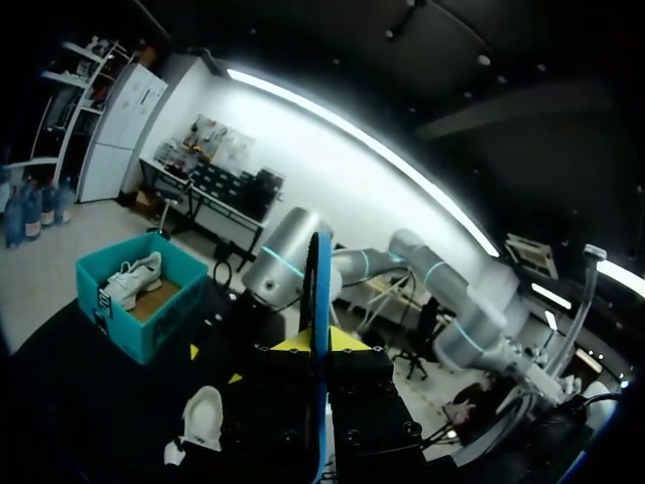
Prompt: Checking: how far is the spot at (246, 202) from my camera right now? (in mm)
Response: 2640

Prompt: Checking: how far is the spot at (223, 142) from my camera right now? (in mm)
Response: 2710

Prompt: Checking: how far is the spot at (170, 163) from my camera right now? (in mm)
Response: 2475

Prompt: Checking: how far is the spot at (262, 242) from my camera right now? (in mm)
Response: 3160

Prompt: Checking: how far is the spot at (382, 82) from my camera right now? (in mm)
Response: 2184

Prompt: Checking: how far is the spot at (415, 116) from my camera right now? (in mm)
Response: 2495

